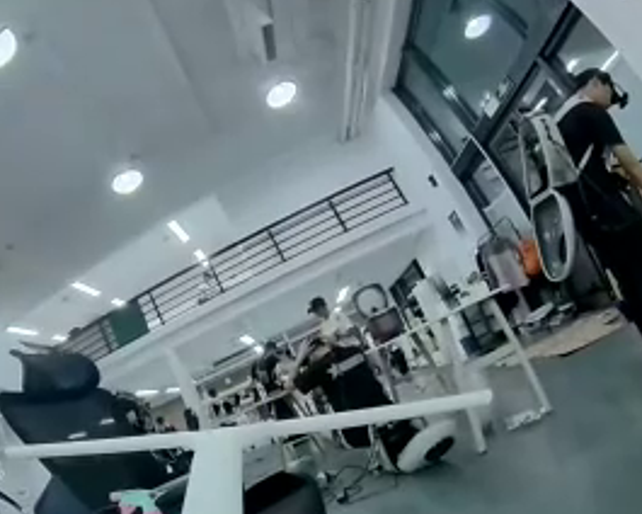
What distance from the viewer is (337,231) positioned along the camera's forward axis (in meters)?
6.614

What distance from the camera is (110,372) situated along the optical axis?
5.548 m

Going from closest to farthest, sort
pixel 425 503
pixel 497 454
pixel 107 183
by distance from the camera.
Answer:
pixel 425 503, pixel 497 454, pixel 107 183

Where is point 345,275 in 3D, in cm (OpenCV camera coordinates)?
(42.2, 30.3, 659.5)

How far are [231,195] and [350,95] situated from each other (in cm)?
260.4

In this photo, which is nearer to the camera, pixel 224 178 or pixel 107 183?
pixel 107 183

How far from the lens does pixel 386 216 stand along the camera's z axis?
6.589m

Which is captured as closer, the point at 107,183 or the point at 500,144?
the point at 500,144

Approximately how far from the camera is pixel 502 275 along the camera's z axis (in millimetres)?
5192

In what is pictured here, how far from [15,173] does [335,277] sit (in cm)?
533.4

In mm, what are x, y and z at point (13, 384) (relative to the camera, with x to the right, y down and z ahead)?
(-3163, 1127, 2756)

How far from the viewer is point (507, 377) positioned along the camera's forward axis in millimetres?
3241

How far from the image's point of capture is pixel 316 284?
643.1 centimetres

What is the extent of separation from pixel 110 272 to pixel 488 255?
6328 millimetres

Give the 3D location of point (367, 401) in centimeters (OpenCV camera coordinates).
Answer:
(31.4, 85.8, 217.5)

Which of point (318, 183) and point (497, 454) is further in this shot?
point (318, 183)

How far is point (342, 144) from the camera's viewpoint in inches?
282.80

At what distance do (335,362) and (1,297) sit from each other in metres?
6.516

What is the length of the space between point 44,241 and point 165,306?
8.461 feet

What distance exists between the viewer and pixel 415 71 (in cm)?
564.0

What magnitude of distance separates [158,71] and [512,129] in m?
4.371

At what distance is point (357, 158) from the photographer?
279.83 inches

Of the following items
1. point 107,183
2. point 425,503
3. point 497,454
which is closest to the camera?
point 425,503
